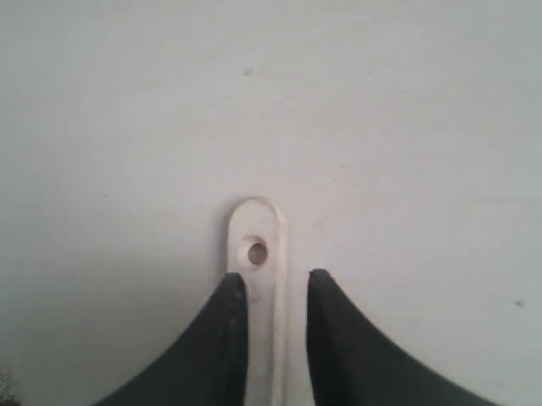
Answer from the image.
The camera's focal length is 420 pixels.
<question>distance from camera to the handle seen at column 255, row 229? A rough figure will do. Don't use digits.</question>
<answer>one hundred sixty-eight millimetres</answer>
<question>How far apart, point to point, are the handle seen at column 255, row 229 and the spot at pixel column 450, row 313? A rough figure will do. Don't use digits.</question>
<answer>seventy-seven millimetres</answer>
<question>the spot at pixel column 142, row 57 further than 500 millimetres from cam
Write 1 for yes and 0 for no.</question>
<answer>0</answer>
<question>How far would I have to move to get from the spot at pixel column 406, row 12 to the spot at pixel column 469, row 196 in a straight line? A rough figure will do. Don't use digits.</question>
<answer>eighty-one millimetres</answer>
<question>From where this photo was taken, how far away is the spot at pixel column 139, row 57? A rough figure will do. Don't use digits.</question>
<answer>two hundred twenty-six millimetres</answer>
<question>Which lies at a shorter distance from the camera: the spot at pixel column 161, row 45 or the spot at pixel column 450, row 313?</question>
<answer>the spot at pixel column 450, row 313</answer>
